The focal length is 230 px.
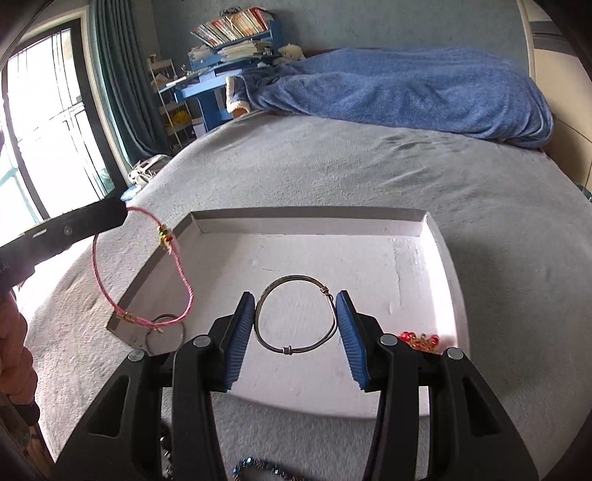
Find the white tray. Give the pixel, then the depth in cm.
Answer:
[442,259], 16.6 cm

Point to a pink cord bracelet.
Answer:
(142,276)

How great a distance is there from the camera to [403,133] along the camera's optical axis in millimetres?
555

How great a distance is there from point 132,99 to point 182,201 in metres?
1.768

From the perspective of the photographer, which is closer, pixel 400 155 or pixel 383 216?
pixel 383 216

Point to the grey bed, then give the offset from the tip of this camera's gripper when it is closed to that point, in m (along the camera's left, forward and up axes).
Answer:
(370,166), offset (-0.138, 0.254, 0.176)

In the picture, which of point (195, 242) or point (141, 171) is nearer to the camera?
point (195, 242)

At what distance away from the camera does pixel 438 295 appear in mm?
160

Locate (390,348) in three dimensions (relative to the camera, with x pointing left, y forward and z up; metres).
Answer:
(-0.034, 0.070, -0.037)

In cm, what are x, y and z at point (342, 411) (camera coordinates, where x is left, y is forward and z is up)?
(-3.3, 12.1, -11.4)

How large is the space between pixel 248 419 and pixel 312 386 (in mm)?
53

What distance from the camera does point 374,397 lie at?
4.86 inches

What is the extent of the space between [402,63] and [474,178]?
2.390 feet

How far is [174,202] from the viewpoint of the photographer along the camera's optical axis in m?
0.393

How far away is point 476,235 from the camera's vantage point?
0.218 meters

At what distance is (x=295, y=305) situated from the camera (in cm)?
19.4

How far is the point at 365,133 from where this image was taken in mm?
559

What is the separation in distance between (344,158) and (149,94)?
1.995m

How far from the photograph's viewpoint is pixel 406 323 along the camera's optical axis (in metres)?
0.160

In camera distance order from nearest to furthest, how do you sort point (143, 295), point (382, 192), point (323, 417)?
1. point (323, 417)
2. point (143, 295)
3. point (382, 192)

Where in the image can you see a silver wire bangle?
[296, 320]
